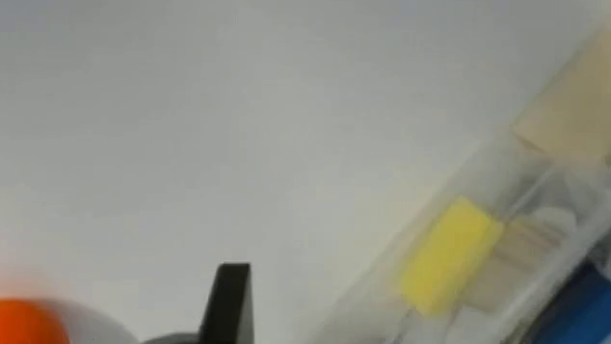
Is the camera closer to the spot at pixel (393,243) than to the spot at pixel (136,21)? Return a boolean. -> False
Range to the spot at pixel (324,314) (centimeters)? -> 39.4 centimeters.
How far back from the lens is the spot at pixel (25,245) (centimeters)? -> 31.7 centimeters.
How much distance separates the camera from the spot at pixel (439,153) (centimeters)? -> 37.6 centimeters.
